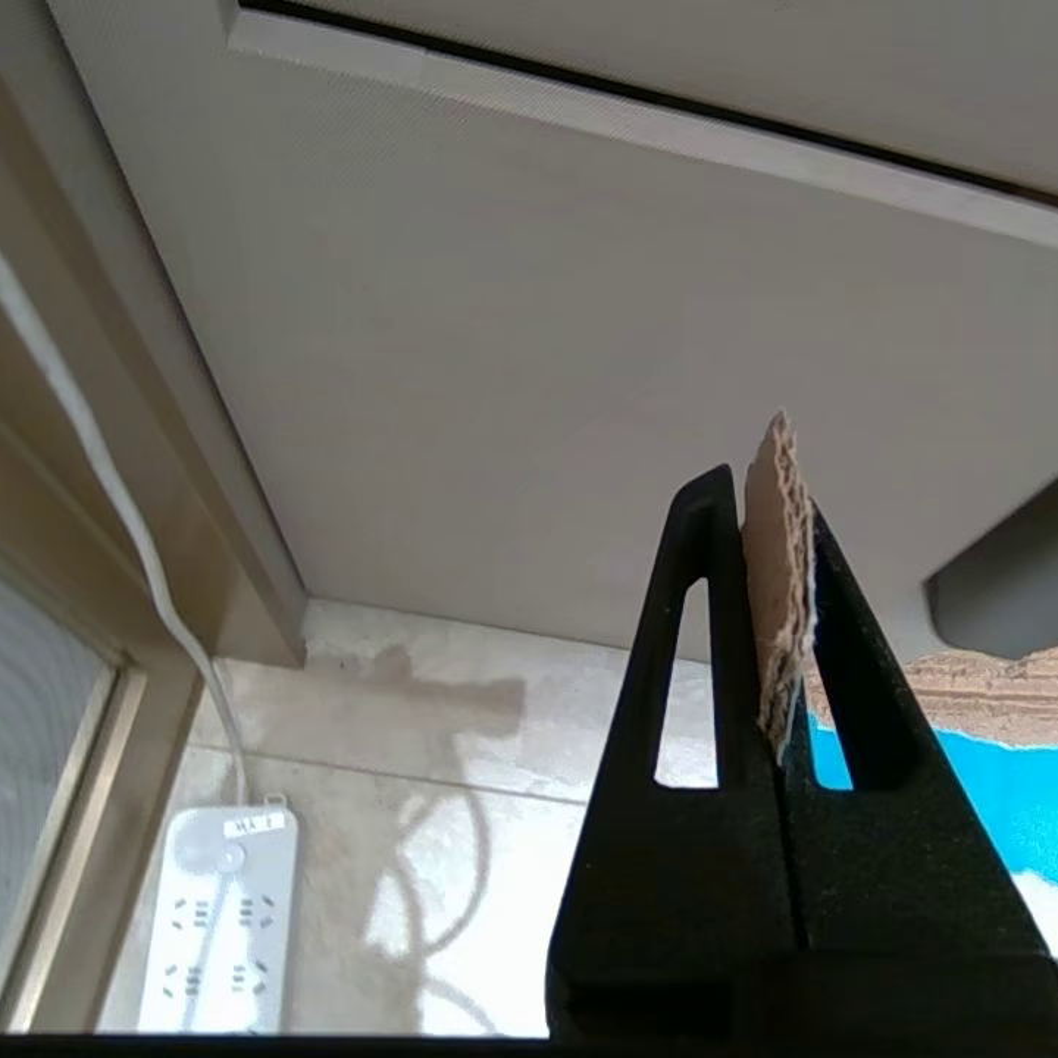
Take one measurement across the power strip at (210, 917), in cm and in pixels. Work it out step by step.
Actual span ≈ 9.0 cm
Edges: (155, 912), (288, 924)
Span in pixels = √((288 − 155)² + (924 − 912)²) = 134 px
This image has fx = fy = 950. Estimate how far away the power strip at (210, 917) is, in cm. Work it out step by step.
Depth = focal length × actual span / span in pixels = 950 × 9.0 / 134 = 63.8 cm
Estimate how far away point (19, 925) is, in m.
0.555
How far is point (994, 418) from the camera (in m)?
0.421
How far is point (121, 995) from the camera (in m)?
0.641
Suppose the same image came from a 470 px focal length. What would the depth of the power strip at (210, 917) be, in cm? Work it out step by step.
Depth = focal length × actual span / span in pixels = 470 × 9.0 / 134 = 31.6 cm
